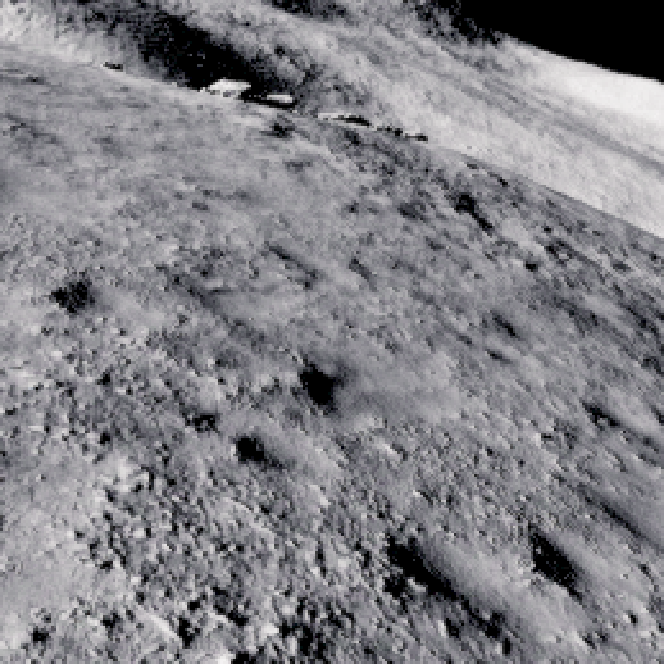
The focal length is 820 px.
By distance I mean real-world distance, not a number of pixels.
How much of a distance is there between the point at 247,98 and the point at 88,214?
1944cm

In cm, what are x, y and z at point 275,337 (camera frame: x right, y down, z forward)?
(-42, 7, 729)

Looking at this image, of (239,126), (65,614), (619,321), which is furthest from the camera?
(239,126)

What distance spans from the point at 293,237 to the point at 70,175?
2.47 meters

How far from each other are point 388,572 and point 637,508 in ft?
8.80

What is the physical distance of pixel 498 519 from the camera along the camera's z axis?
5328mm

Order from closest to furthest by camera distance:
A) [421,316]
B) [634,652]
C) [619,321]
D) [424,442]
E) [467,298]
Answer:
[634,652], [424,442], [421,316], [467,298], [619,321]

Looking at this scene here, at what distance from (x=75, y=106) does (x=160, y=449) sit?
10.1 metres

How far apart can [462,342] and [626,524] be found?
11.1 ft

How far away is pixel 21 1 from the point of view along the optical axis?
3405 inches

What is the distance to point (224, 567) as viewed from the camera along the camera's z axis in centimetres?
409

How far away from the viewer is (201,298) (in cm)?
764

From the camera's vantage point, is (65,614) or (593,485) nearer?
(65,614)

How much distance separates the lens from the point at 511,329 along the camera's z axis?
32.5 feet

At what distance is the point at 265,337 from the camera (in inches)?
284

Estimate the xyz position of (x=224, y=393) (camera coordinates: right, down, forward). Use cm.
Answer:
(-69, 45, 599)

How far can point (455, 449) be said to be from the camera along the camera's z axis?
6.17 metres

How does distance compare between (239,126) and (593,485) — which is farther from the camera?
(239,126)

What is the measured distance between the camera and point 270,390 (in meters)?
6.24

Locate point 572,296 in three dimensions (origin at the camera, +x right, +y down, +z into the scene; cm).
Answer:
(395, -58, 1299)

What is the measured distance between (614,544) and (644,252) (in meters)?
18.1

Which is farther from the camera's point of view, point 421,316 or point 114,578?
point 421,316

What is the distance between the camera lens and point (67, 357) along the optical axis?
5850 mm
